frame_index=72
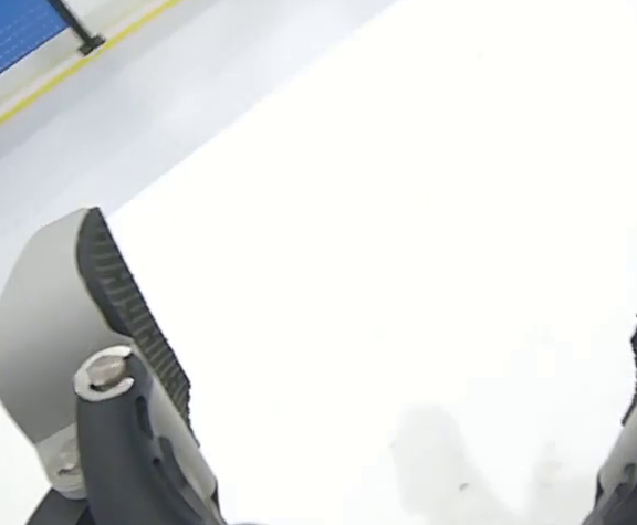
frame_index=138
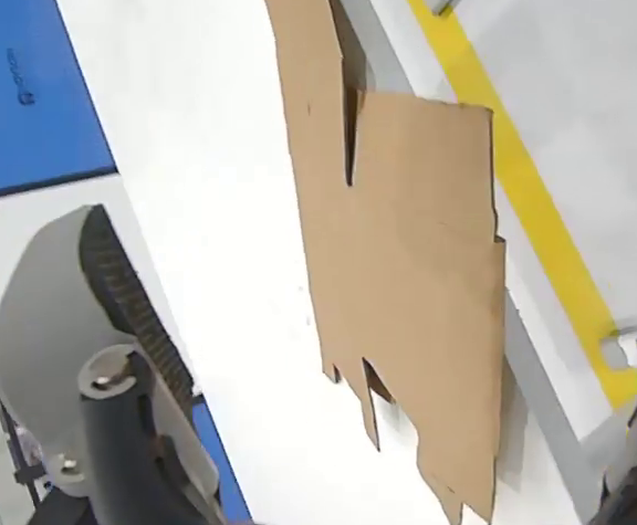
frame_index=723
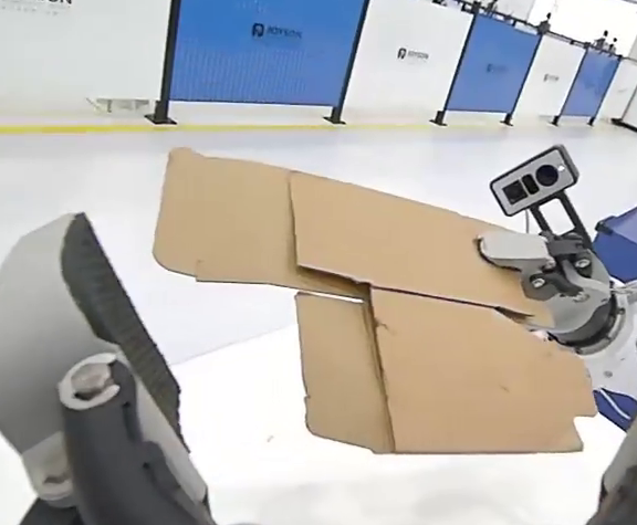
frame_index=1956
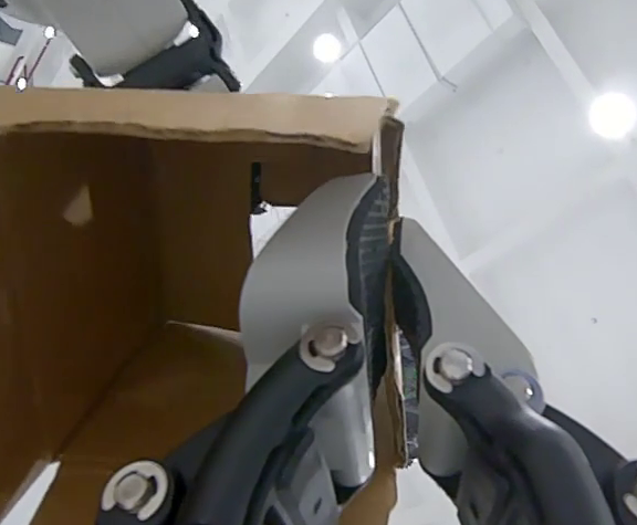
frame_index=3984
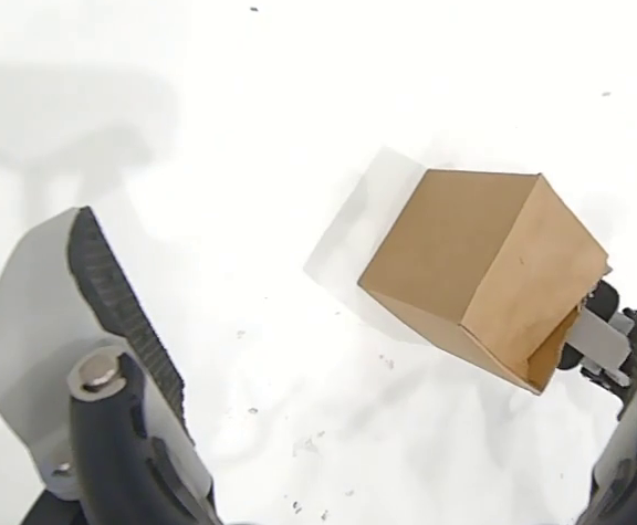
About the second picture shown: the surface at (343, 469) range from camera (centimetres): 34
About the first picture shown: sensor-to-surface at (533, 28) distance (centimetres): 41
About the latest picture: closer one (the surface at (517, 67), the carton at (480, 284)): carton at (480, 284)
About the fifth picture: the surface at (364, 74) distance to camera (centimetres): 27
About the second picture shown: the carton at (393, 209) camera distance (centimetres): 18
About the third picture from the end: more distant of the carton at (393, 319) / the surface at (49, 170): surface at (49, 170)
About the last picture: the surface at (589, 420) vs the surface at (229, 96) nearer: surface at (229, 96)
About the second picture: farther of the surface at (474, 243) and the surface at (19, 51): surface at (19, 51)
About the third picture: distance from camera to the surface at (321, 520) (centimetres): 53
